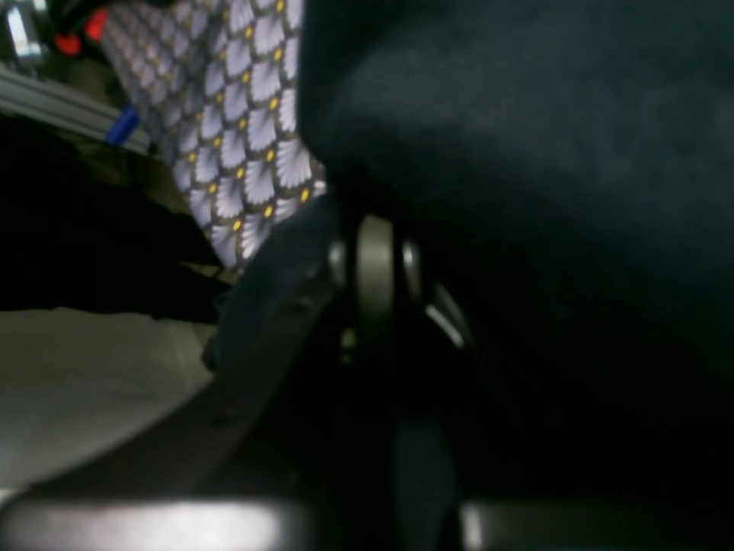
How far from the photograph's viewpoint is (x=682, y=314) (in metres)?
0.07

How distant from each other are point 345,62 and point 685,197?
95 mm

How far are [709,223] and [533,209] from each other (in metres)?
0.03

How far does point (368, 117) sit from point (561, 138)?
52 millimetres

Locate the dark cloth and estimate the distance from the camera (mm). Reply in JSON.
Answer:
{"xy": [589, 192], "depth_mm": 81}

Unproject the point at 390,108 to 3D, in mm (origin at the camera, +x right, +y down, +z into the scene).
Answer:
(6, -44, 111)

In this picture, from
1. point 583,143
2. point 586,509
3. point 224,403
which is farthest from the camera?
point 583,143

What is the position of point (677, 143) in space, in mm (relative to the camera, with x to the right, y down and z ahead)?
(57, -24, 73)

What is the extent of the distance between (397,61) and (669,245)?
0.264ft

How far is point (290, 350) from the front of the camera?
0.242ft

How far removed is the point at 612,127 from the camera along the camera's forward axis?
0.08 m

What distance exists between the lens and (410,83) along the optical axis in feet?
0.36

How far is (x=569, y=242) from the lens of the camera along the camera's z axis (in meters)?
0.08

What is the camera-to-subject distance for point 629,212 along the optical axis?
77 mm

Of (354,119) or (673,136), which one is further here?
(354,119)

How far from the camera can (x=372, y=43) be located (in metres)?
0.12

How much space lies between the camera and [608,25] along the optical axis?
0.09 meters

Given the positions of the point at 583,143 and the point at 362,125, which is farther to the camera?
the point at 362,125
